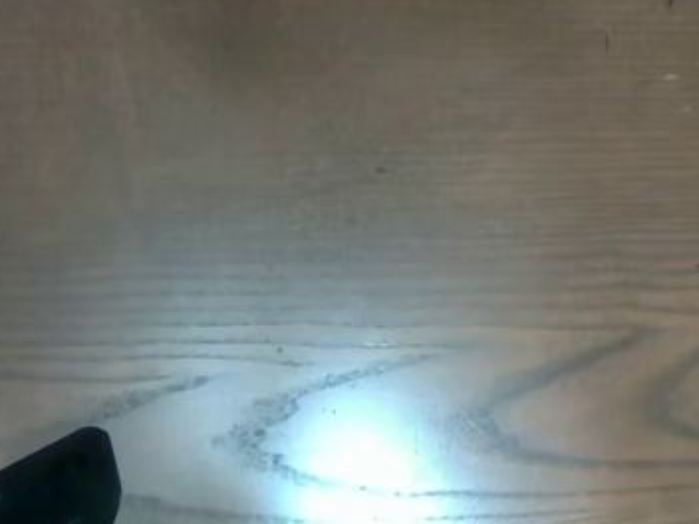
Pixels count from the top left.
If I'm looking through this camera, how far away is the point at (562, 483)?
32.7 cm.
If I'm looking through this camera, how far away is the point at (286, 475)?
31.1 cm.
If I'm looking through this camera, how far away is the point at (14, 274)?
28.4 cm.
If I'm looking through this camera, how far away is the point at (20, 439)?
29.5 cm.
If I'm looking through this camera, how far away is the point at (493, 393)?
31.6 cm.
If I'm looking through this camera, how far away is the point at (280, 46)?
28.1 cm.
